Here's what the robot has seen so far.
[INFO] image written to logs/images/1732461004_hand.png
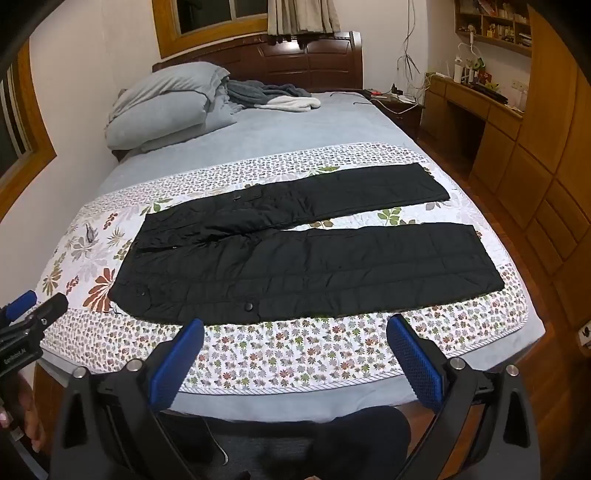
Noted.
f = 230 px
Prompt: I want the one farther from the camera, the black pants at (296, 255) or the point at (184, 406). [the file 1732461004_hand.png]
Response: The black pants at (296, 255)

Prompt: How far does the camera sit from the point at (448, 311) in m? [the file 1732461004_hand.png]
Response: 0.353 m

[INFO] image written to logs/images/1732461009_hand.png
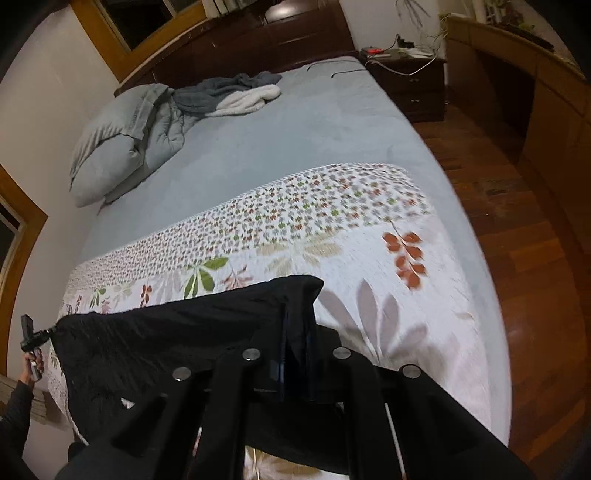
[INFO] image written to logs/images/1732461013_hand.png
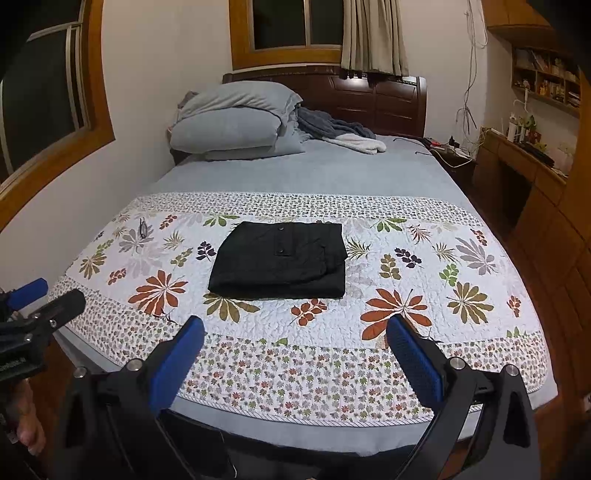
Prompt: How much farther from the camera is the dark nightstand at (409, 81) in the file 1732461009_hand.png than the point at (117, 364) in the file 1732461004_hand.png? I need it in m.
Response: 0.584 m

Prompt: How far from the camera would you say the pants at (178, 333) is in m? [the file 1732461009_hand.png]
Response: 0.234 m

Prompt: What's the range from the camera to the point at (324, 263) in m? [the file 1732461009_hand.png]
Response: 0.338 m

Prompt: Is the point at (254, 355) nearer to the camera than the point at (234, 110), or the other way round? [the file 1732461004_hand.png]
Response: The point at (254, 355)

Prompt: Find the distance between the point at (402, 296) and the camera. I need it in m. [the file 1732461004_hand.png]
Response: 0.383 m

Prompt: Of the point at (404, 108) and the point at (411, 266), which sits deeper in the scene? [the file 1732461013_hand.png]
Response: The point at (404, 108)

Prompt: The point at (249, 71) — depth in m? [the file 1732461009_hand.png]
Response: 1.094 m

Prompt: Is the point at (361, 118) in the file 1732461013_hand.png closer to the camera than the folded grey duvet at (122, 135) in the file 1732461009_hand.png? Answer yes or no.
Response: No

